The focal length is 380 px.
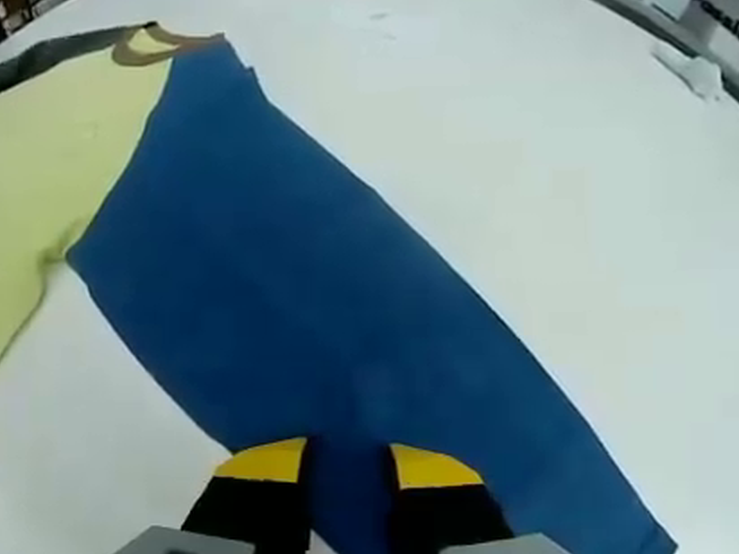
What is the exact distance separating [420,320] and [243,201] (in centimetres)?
9.6

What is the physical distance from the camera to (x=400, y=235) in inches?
6.57

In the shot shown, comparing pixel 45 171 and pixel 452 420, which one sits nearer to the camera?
pixel 452 420

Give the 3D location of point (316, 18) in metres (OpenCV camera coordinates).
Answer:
(-0.044, -0.238, 0.289)

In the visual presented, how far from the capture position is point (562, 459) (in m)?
0.122

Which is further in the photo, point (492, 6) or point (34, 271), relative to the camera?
point (492, 6)

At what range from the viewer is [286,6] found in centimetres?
30.6

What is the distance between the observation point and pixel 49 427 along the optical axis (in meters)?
0.106

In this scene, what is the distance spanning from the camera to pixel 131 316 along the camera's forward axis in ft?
0.442

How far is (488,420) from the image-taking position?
129 mm

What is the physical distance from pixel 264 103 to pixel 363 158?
0.076 m

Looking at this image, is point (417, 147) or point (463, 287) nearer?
point (463, 287)

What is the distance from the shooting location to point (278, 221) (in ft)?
0.538

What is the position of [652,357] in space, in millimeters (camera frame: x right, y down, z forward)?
(141, 40, 148)

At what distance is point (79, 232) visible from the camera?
14.9 cm

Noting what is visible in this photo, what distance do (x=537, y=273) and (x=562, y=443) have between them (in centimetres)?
7.7

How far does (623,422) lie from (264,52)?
32.6 cm

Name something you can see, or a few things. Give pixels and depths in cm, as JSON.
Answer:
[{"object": "blue sleeve", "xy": [320, 309], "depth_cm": 14.5}]
